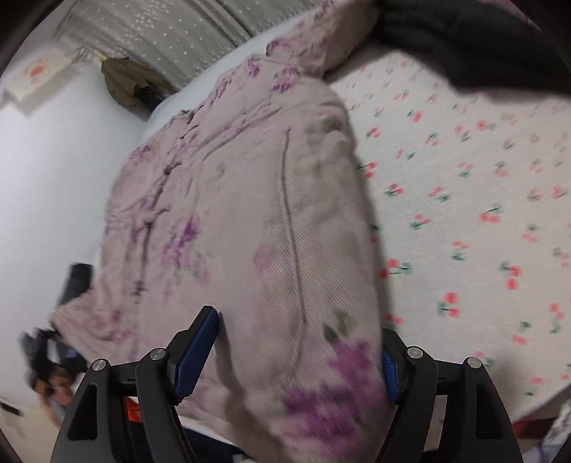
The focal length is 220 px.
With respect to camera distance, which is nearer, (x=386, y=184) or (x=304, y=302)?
(x=304, y=302)

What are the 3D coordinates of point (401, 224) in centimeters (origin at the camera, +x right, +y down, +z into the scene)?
(6.5, -0.5, 11.5)

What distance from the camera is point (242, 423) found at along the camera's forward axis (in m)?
0.081

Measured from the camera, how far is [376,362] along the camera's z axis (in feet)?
0.228

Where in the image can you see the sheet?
[467,175]

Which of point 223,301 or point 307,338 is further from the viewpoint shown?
point 223,301

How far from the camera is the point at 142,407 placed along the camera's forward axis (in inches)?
1.53

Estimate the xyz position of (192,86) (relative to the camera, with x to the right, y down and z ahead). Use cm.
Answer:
(-42.7, -68.7, 82.8)

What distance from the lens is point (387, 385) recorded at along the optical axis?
2.49 inches

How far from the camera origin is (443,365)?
2.25 inches

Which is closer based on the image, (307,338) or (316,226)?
(307,338)

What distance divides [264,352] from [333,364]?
0.030m

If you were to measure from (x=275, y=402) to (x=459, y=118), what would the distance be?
0.215 m

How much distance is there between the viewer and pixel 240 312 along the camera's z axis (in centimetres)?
10.3

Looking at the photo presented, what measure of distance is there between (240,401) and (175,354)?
0.046 meters

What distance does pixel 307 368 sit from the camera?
74 millimetres

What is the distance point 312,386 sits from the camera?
0.069 metres

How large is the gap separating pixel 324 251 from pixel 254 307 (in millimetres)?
40
